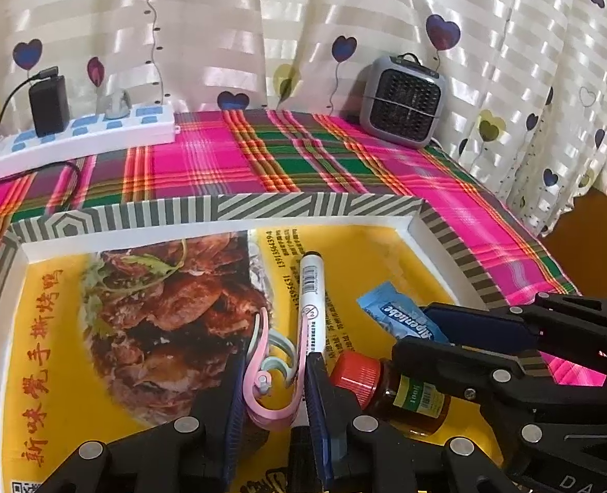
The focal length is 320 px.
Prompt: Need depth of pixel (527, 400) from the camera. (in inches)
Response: 2.9

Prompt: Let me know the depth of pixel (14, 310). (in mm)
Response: 133

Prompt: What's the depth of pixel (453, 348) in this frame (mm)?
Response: 110

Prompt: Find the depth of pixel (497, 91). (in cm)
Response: 51.8

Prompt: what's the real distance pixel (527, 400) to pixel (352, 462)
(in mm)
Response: 62

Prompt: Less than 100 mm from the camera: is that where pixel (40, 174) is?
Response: no

